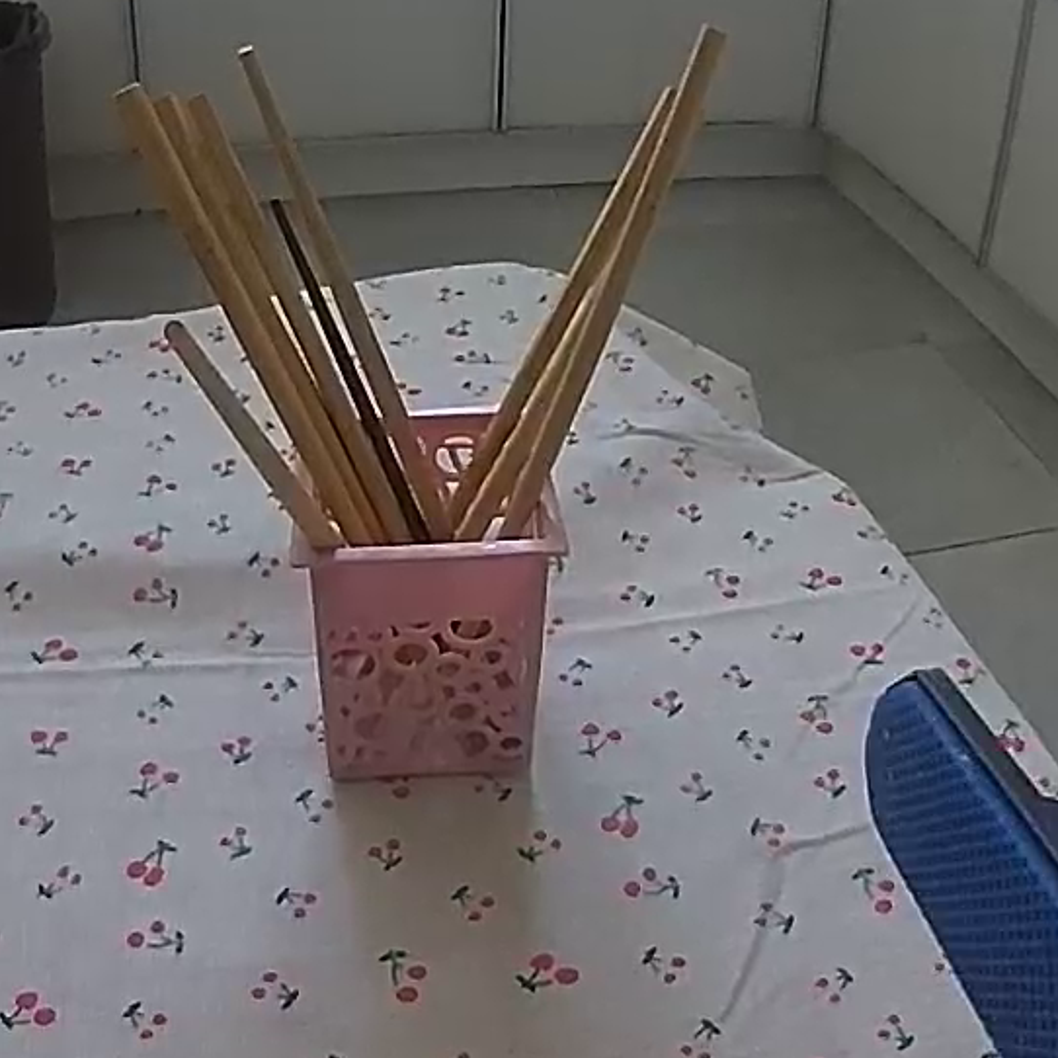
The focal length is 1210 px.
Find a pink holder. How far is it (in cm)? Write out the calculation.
Pixel: (432, 625)
Edge pixels: (319, 659), (546, 634)
Size in pixels = sqrt((546 - 319)**2 + (659 - 634)**2) = 228 px
True size ~ 6.9 cm
Depth = focal length * true size / size in pixels = 1210 * 6.9 / 228 = 36.6 cm
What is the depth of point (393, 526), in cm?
38.4
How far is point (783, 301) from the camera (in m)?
1.222
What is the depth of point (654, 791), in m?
0.381
